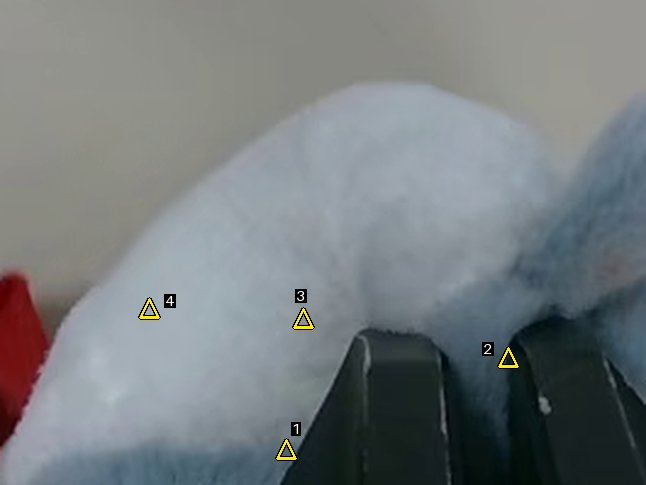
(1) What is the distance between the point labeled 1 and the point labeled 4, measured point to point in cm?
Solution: 2.3 centimetres.
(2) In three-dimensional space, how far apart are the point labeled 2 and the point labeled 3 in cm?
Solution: 2.3 centimetres.
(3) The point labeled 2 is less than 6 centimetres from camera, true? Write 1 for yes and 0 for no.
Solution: 0
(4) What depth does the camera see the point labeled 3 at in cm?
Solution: 9.9 centimetres.
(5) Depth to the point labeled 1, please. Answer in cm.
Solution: 9.4 centimetres.
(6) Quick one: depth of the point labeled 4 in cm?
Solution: 10.6 centimetres.
